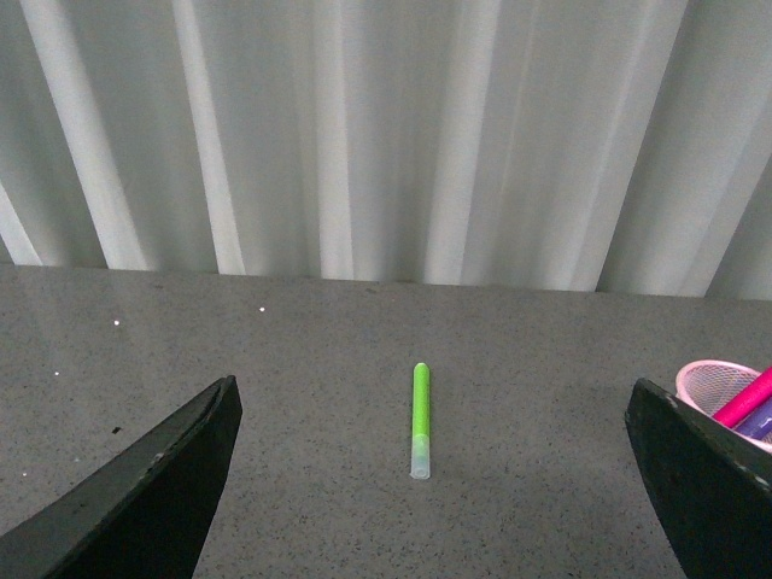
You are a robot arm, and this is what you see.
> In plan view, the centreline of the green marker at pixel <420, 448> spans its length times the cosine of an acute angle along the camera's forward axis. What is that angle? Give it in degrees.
3°
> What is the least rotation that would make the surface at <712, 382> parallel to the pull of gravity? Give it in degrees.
21°
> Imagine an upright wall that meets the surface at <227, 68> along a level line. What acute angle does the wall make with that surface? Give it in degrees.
2°
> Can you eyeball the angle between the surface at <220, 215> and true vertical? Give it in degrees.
7°
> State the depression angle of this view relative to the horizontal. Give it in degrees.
30°
